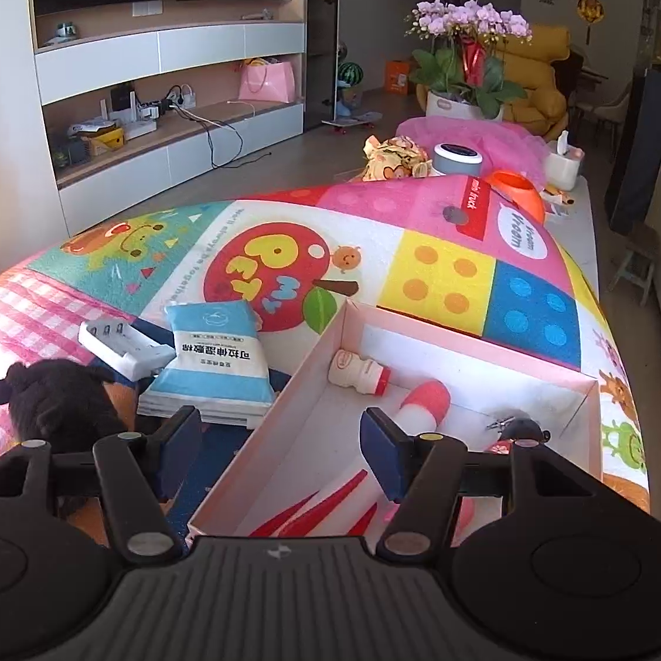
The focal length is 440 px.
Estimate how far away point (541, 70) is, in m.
1.79
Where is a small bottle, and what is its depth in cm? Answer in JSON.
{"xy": [358, 374], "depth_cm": 31.5}
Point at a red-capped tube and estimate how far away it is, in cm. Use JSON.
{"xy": [422, 404], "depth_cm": 28.1}
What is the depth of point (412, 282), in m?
0.39
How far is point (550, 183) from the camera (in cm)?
103.3
